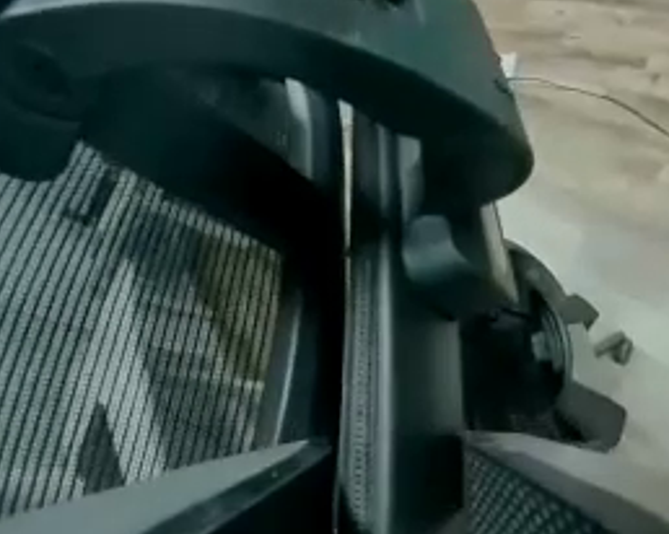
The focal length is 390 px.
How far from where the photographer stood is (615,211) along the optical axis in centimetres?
91.4

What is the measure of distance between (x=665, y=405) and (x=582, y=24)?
1357mm

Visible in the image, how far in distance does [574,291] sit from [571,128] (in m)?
0.558

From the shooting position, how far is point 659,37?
0.918 m

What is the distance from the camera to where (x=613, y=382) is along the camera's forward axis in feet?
2.599

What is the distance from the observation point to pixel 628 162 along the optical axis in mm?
917

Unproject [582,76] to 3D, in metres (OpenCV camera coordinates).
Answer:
(0.843, -0.664, 1.106)

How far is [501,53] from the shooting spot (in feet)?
4.623

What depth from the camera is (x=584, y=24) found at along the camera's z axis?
1.154 meters

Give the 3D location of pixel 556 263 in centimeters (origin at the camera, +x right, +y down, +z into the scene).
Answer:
(62.6, -0.8, 100.2)

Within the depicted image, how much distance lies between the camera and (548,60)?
123.1 centimetres

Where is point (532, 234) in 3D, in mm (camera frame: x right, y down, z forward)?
(596, -97, 1084)

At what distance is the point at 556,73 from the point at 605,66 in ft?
0.599

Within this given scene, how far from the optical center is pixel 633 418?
2.387 feet

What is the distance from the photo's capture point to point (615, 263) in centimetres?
87.6
